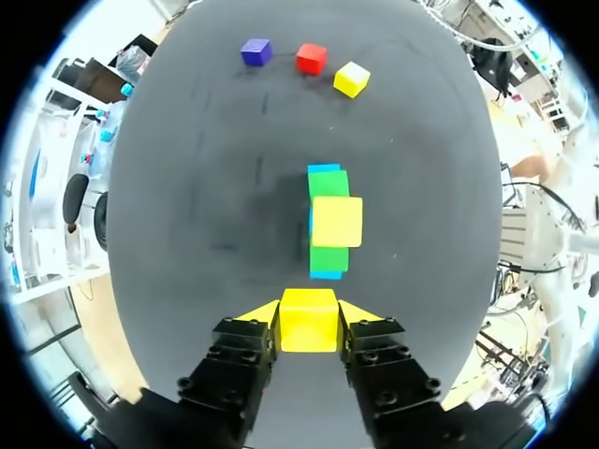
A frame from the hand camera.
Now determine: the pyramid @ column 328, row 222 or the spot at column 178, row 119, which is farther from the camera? The spot at column 178, row 119
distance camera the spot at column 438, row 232 0.210 metres
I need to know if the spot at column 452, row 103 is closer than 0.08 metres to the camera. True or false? False
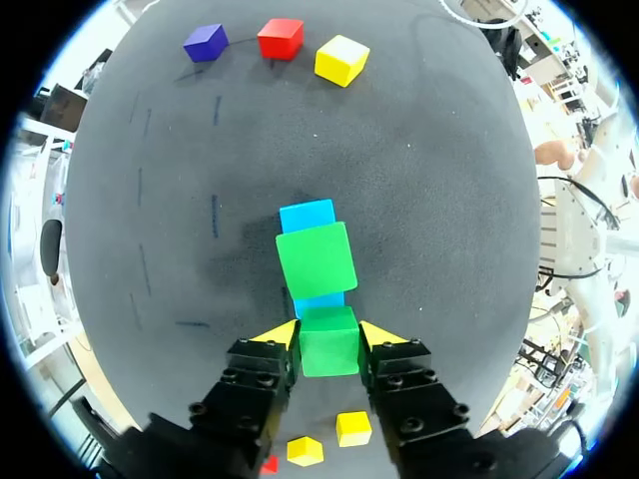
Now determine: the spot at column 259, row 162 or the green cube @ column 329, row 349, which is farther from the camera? The spot at column 259, row 162
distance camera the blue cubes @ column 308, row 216 0.116 metres
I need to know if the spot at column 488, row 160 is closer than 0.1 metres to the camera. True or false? False
